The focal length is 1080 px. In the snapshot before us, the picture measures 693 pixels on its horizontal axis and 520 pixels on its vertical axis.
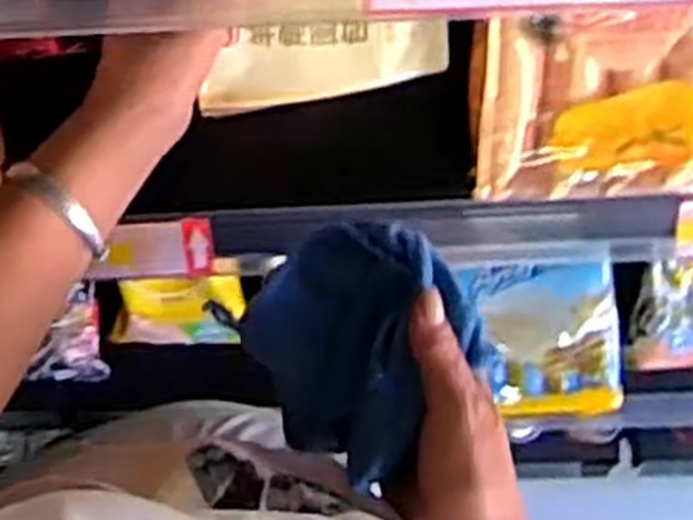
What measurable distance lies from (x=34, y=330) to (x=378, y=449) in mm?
174

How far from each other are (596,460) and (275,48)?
1070 mm

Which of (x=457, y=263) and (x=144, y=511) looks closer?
(x=144, y=511)

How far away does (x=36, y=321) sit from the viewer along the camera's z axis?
517mm

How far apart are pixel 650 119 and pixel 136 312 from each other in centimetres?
67.6

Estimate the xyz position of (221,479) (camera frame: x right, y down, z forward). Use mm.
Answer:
(-55, 97, 479)

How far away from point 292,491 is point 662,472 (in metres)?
1.232

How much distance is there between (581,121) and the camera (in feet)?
1.883

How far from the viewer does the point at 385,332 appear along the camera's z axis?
0.517m

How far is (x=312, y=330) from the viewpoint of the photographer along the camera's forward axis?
546 mm

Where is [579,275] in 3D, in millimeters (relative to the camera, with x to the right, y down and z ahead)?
(235, 15, 1100)

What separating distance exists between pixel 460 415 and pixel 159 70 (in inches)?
8.60

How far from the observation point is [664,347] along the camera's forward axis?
1145mm

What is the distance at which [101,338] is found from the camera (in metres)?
1.144

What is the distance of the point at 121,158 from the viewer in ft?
1.735

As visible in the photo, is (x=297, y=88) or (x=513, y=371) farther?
(x=513, y=371)

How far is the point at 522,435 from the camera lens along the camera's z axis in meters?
1.380

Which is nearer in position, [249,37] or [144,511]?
[144,511]

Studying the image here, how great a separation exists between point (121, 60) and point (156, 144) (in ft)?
0.147

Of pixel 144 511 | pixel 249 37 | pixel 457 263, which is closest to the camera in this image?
pixel 144 511

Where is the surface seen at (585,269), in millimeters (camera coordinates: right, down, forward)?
(241, 9, 1099)

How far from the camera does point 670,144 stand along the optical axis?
1.885ft

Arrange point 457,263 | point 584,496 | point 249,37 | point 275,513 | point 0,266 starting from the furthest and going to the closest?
point 584,496
point 457,263
point 249,37
point 0,266
point 275,513
